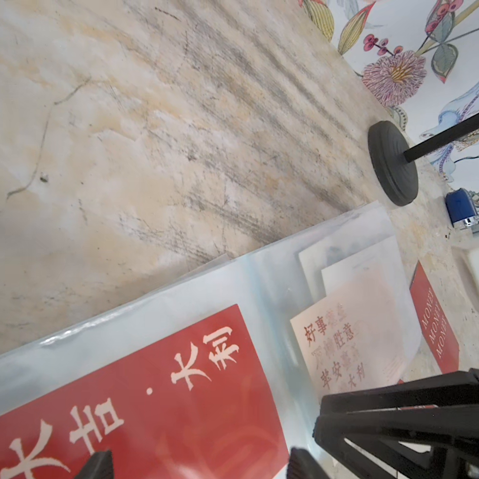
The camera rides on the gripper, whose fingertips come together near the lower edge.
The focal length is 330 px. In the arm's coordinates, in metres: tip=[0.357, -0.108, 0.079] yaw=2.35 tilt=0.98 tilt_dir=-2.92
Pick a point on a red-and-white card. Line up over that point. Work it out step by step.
Red-and-white card: pixel (176, 406)
Going straight down, the gripper lands at: (120, 448)
Error right in the image: about 0.026 m
Error up in the image: about 0.015 m
Image right, in the arm's axes = (cos(yaw), sin(yaw)) = (cos(2.35), sin(2.35)) = (-0.703, 0.711)
Image up, in the arm's axes = (-sin(yaw), cos(yaw)) = (-0.711, -0.703)
Move = error right * image right + error up * image up = 0.026 * (-0.703, 0.711) + 0.015 * (-0.711, -0.703) = (-0.029, 0.008) m
New position = tip + move = (0.357, -0.108) + (-0.029, 0.008) = (0.328, -0.100) m
Distance to move = sqrt((-0.029)^2 + 0.008^2) = 0.030 m
Already lined up (within 0.02 m)? 0.030 >= 0.02, so no
